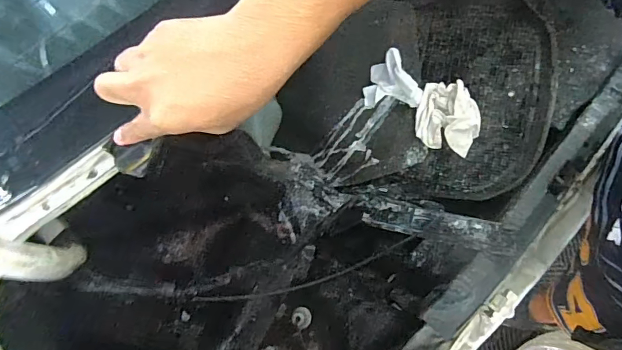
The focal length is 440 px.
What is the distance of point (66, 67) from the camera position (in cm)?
37.3

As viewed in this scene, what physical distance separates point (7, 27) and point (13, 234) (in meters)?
0.166

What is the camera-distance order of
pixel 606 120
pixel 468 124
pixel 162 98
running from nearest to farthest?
pixel 162 98 → pixel 606 120 → pixel 468 124

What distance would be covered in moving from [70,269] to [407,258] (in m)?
0.597

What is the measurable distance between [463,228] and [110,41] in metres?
0.548

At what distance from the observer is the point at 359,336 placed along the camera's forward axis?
0.736m

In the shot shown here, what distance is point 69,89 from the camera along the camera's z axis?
1.224 feet

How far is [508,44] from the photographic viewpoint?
781 mm

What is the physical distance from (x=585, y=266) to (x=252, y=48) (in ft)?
2.004

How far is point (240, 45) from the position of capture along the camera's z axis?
0.279m

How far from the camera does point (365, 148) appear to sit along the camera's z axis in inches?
35.07

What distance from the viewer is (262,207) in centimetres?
73.0

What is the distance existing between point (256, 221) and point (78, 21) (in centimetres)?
42.1

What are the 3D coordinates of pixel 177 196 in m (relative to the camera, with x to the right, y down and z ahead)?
(-0.200, 0.031, 0.693)

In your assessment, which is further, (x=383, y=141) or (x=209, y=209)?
(x=383, y=141)

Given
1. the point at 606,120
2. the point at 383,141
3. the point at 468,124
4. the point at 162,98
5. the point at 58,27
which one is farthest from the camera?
the point at 383,141

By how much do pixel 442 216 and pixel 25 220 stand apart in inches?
22.02

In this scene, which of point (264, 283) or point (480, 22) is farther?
point (480, 22)

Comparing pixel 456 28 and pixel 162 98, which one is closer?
pixel 162 98

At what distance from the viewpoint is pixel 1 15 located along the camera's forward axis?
36.7cm

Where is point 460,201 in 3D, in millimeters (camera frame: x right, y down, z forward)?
(283, 49, 797)

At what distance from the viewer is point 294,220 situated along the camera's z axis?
69.7cm

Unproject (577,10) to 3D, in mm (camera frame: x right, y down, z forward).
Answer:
(467, -287, 702)
